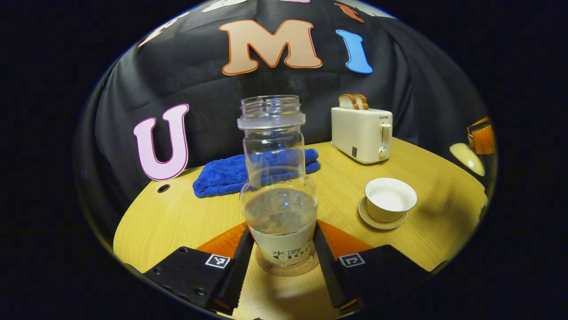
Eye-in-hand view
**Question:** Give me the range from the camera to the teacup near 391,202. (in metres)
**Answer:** 0.156

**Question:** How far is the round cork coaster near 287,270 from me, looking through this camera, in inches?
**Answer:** 4.5

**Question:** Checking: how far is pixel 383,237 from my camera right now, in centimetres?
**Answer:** 13.3

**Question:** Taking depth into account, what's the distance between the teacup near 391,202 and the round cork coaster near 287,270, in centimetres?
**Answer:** 17.3

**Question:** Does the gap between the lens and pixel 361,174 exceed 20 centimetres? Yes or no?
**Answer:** yes

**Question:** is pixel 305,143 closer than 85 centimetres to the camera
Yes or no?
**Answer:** yes

